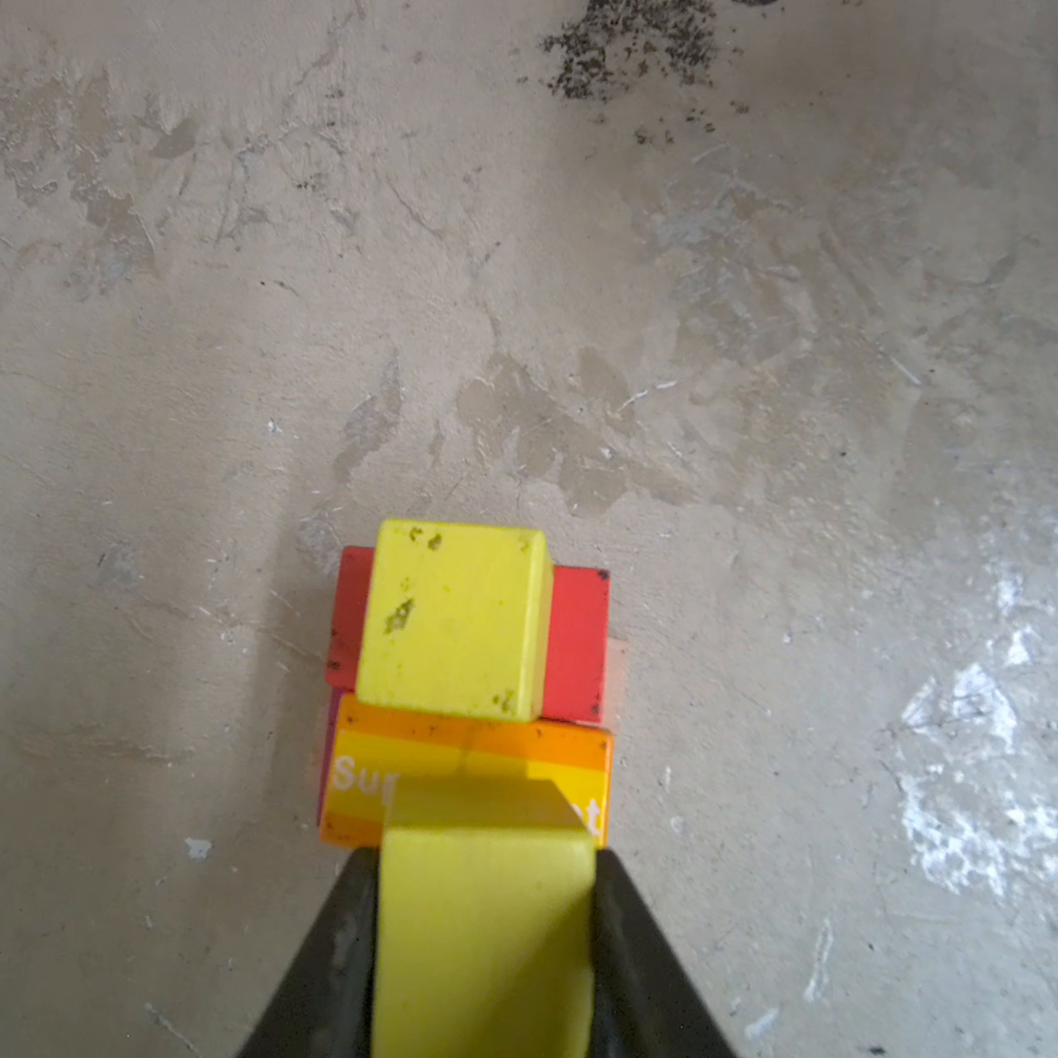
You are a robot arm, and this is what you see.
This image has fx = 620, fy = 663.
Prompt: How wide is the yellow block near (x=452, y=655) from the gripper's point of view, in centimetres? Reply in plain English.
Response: Measured across, the yellow block near (x=452, y=655) comes to 3.0 cm.

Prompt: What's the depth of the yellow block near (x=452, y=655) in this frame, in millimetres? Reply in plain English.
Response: Along the camera's viewing axis, the yellow block near (x=452, y=655) is 99 mm out.

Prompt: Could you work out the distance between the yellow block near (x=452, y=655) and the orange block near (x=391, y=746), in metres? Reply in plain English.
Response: The real-world distance between the yellow block near (x=452, y=655) and the orange block near (x=391, y=746) is approximately 0.039 m.

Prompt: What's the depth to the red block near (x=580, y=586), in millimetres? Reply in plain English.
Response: From where the picture was taken, the red block near (x=580, y=586) is about 127 mm away.

